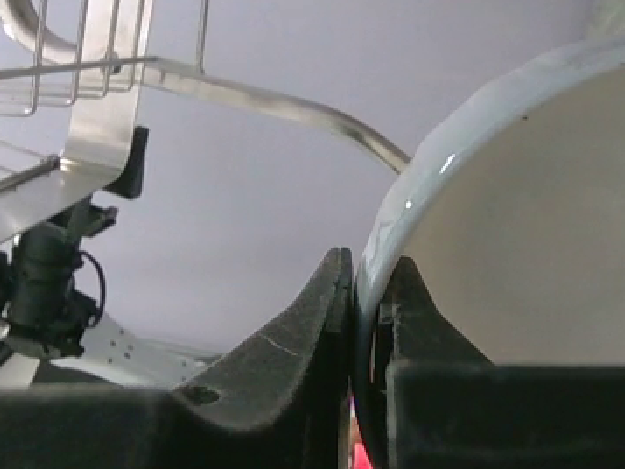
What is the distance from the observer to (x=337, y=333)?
3.88 inches

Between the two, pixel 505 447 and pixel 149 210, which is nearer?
pixel 505 447

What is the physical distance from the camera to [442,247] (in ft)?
0.501

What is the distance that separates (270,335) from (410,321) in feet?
0.066

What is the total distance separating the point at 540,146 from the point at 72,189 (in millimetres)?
222

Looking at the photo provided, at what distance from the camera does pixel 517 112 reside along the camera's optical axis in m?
0.112

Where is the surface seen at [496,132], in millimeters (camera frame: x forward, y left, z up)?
(113, -31, 17)

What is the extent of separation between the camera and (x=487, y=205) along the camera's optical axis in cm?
15.2

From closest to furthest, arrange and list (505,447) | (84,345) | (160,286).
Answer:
(505,447)
(84,345)
(160,286)

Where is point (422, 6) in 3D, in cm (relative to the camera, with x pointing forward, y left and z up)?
(83.4, -13.7, 28.6)

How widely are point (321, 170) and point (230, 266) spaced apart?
210mm

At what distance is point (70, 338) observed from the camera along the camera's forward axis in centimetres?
75.7

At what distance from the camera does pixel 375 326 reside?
0.099 meters

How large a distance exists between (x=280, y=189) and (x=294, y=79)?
6.33 inches

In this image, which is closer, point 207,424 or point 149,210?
point 207,424

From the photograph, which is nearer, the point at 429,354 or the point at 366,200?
the point at 429,354

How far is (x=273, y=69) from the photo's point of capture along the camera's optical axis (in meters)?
0.901

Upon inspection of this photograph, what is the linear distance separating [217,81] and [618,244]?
0.216m

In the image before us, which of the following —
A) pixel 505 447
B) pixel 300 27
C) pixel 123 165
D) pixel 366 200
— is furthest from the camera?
pixel 366 200

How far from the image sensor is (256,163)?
3.170 feet

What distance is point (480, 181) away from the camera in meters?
0.146

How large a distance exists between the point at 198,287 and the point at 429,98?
0.452 meters

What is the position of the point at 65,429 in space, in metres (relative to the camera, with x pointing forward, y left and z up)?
(0.034, 0.011, -0.009)
